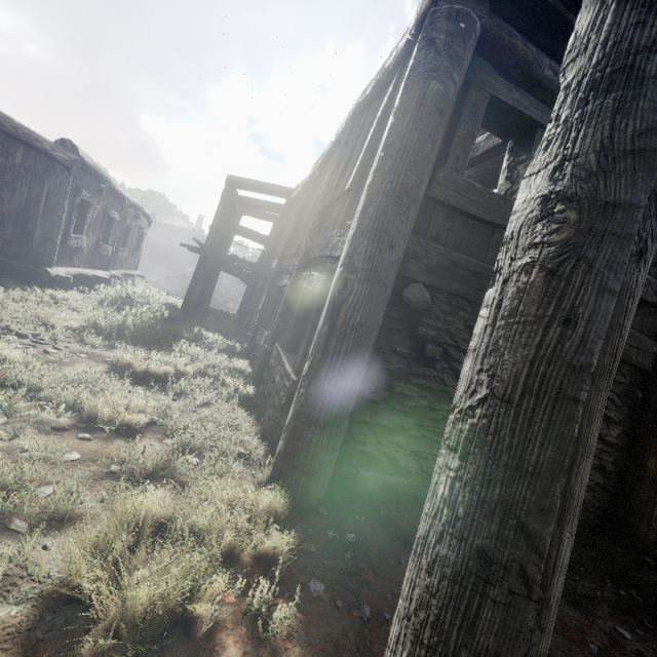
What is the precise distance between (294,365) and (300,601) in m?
2.16

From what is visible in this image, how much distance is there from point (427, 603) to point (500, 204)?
355 centimetres

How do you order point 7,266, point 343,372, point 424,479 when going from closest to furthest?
point 343,372
point 424,479
point 7,266

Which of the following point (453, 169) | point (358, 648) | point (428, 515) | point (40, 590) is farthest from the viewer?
point (453, 169)

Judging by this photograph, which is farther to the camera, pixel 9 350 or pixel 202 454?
pixel 9 350

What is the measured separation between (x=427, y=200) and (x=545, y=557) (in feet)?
10.3

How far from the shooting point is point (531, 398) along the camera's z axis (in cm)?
95

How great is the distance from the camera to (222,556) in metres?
2.03

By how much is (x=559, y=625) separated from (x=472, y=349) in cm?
270

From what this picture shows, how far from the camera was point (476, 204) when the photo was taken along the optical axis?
3348 millimetres

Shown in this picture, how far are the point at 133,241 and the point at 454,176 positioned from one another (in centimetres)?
1468

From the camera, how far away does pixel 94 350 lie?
194 inches

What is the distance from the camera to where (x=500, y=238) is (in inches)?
141

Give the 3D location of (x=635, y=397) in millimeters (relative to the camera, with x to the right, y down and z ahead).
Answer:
(4062, 915, 4340)

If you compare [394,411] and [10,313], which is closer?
[394,411]

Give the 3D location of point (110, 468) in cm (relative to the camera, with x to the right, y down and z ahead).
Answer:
(-163, 104, 245)

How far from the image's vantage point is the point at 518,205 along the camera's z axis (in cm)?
123

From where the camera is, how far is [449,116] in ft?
10.1

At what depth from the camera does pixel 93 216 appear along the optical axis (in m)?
9.45

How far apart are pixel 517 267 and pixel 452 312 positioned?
2469 mm

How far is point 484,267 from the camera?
11.5 ft

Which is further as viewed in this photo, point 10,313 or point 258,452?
point 10,313

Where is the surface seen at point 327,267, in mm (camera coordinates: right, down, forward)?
(-6, -723, 3889)
